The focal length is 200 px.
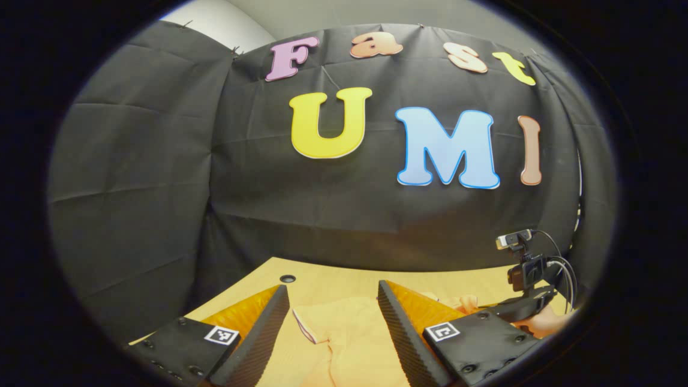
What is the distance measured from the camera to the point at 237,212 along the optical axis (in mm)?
820

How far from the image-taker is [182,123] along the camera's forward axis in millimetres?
722

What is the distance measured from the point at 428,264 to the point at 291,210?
2.011ft

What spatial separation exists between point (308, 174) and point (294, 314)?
58.0 cm

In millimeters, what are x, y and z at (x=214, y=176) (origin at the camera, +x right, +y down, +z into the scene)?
(-693, -111, 860)

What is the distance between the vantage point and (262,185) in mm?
799

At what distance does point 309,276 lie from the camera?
2.105 feet

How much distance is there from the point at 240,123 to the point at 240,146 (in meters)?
0.158

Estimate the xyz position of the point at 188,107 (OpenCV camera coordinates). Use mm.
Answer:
(-901, -603, 740)

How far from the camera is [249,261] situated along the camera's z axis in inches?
32.13

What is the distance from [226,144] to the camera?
85.9cm

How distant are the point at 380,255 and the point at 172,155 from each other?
114.3 cm

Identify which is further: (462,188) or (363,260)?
(363,260)

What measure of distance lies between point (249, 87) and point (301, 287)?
3.931 feet

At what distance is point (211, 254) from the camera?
0.839 meters

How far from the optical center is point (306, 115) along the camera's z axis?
0.778 metres

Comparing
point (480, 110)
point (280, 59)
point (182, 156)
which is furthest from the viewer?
point (280, 59)

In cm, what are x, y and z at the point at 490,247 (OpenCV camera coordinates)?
(61.0, 23.9, 58.6)

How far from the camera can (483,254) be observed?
1.955 feet

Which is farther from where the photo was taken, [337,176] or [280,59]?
[280,59]

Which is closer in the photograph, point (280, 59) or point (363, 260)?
point (363, 260)

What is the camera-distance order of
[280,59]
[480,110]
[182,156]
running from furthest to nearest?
1. [280,59]
2. [182,156]
3. [480,110]

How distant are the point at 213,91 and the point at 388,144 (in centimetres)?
118.7
